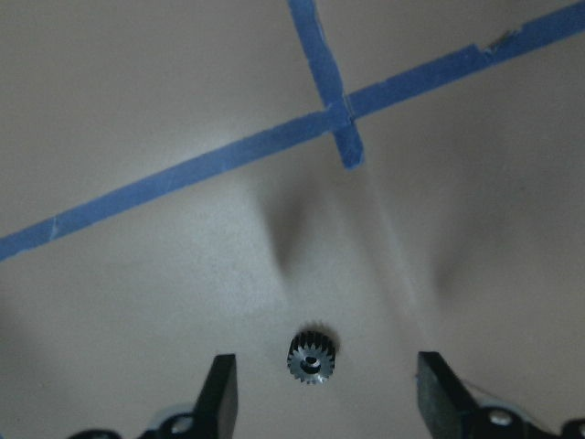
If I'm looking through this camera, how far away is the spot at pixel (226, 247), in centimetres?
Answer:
18.9
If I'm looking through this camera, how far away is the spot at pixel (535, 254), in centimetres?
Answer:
17.6
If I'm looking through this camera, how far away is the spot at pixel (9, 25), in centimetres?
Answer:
17.1
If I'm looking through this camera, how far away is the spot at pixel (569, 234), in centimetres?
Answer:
17.2
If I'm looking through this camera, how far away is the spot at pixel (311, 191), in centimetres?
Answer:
17.8
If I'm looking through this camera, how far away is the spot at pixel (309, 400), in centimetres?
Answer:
20.9
